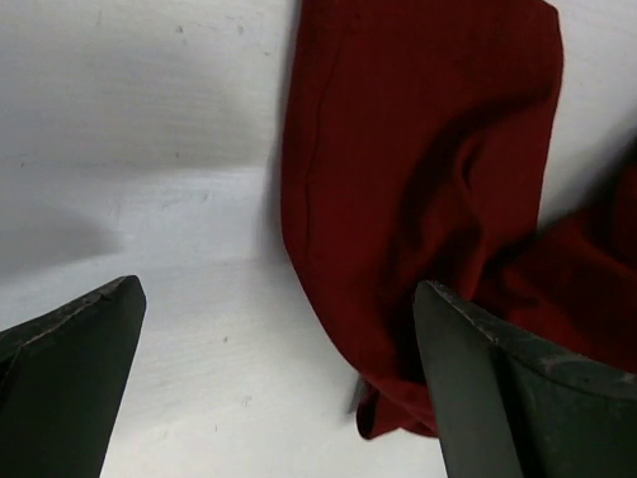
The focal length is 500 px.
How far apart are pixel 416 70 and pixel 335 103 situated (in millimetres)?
36

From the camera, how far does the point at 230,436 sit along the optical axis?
9.75 inches

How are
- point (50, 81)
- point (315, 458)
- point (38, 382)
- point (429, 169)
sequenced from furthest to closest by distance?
1. point (315, 458)
2. point (429, 169)
3. point (50, 81)
4. point (38, 382)

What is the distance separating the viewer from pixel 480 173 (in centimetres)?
22.5

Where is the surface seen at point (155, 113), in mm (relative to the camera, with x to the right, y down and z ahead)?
(-49, -38, 147)

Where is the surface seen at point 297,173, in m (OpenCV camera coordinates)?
(-0.008, -0.024, 0.181)

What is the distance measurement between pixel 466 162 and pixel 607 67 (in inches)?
4.21

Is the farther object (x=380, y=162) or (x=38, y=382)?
(x=380, y=162)

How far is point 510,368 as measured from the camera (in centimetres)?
8.5

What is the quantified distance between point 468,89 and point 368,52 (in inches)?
2.16

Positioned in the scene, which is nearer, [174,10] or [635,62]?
[174,10]

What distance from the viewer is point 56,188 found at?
14.2cm

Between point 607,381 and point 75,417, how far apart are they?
0.101m

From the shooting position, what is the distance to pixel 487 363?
0.093 m

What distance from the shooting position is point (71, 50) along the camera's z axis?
0.414ft

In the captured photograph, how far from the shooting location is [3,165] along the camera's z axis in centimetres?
13.1

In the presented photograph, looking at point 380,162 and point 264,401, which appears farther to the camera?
point 264,401

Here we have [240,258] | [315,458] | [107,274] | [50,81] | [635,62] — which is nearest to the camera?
[50,81]

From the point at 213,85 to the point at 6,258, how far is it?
81 mm

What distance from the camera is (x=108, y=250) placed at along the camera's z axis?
161mm

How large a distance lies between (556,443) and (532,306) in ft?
0.718

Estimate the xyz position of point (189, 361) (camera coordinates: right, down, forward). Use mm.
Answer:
(-54, 52, 207)

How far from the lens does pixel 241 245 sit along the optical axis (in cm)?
19.0
